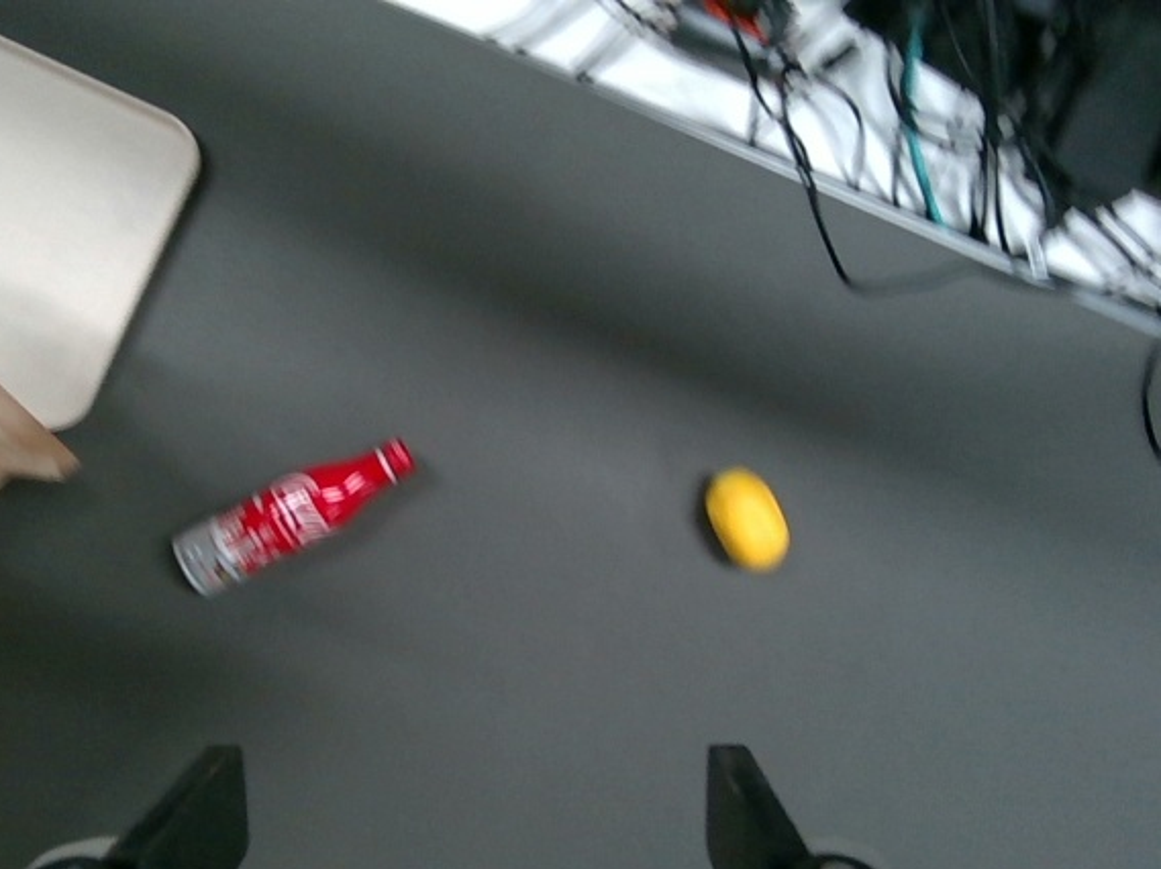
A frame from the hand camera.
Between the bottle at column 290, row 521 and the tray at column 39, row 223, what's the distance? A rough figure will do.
32 centimeters
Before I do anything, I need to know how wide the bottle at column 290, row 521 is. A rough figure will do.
5 centimeters
